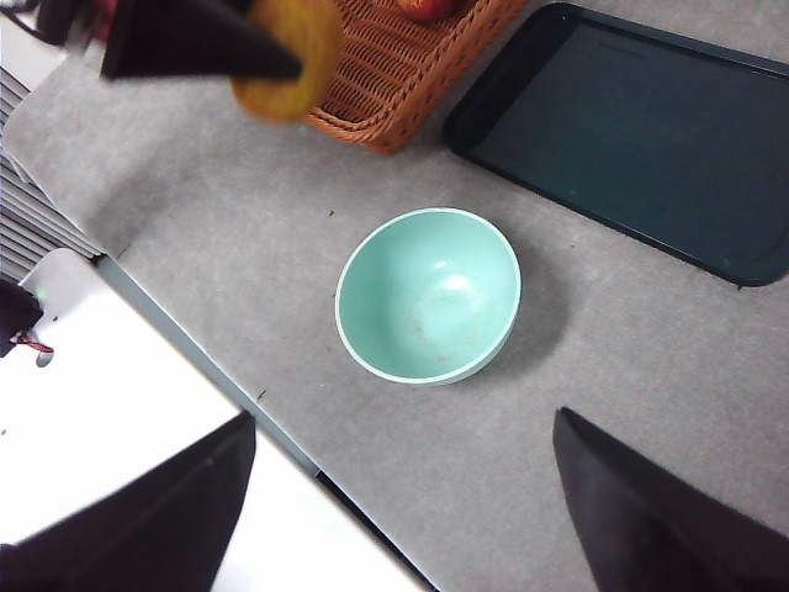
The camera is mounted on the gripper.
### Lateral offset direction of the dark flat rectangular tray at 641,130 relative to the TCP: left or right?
right

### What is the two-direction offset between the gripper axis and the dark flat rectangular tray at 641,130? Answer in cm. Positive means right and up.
[17.1, 3.7]

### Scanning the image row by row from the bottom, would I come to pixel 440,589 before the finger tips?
yes

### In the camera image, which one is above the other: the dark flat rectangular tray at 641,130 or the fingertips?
the dark flat rectangular tray at 641,130

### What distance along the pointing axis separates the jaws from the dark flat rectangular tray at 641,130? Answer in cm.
31.3

